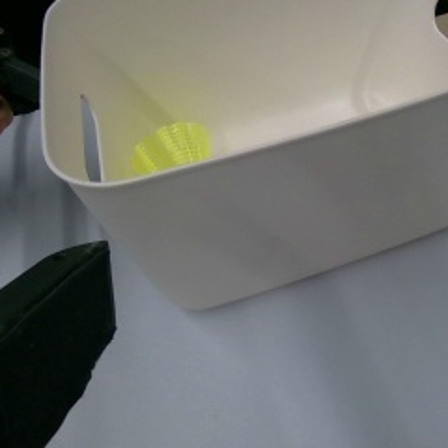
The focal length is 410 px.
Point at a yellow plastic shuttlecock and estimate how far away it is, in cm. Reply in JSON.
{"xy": [176, 146], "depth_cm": 30.2}
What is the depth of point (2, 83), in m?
0.275
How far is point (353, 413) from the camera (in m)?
0.237
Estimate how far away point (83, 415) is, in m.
0.250
